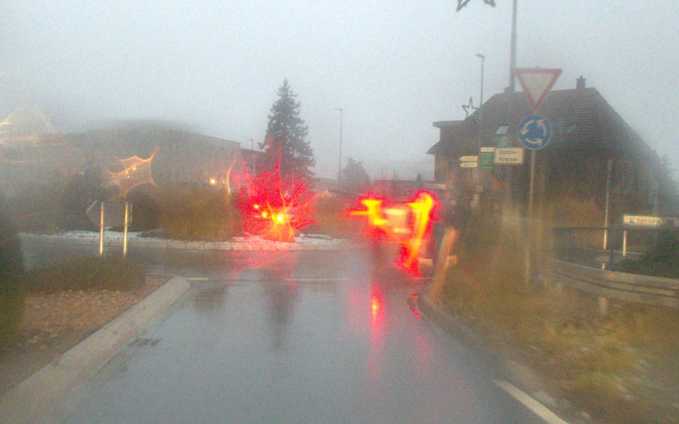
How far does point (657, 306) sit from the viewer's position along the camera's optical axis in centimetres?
908

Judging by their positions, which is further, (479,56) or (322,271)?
(322,271)

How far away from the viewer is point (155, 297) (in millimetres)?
11772

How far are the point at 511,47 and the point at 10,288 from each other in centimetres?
1023

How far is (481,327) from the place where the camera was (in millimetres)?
10146

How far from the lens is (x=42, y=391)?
20.2ft

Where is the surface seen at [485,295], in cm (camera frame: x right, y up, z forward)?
(205, -112, 1198)

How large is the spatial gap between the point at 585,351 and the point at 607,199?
2985cm

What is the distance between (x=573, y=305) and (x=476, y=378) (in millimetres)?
4622

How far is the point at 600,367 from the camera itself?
315 inches

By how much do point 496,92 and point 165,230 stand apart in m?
12.6

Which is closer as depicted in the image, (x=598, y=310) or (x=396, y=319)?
(x=598, y=310)

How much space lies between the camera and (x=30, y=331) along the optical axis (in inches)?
302

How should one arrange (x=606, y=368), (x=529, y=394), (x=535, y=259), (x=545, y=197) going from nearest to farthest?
(x=529, y=394) → (x=606, y=368) → (x=535, y=259) → (x=545, y=197)

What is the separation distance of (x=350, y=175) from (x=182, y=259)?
40385 millimetres

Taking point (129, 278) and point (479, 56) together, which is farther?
point (479, 56)

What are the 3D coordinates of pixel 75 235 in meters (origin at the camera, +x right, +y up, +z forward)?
(-7.63, -0.65, 24.12)

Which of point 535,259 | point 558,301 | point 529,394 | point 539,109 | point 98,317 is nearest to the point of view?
point 529,394

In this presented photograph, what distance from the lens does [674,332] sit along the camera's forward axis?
28.8 ft

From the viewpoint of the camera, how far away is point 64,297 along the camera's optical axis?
36.2ft

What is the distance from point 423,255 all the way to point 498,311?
10.7 meters

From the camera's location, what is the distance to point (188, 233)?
2443cm

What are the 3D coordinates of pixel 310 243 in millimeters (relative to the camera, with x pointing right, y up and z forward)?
(-876, -908, 25384)
